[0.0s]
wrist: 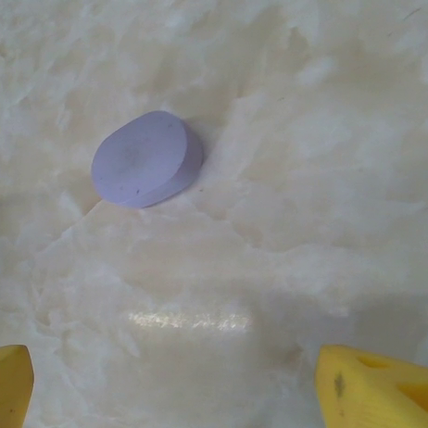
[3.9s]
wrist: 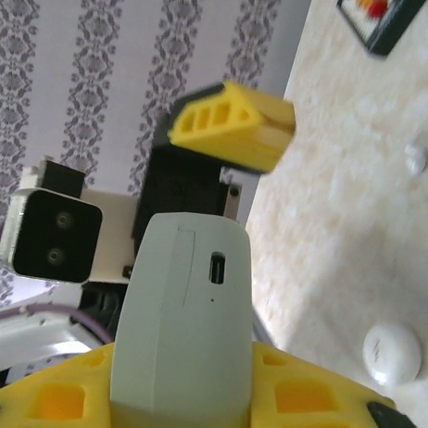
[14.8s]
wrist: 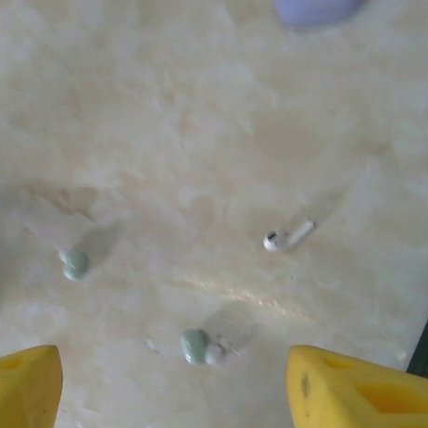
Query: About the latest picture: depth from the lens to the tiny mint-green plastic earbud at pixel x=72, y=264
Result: about 0.28m
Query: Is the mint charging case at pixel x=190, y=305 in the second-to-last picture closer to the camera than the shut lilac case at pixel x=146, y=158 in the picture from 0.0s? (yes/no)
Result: yes
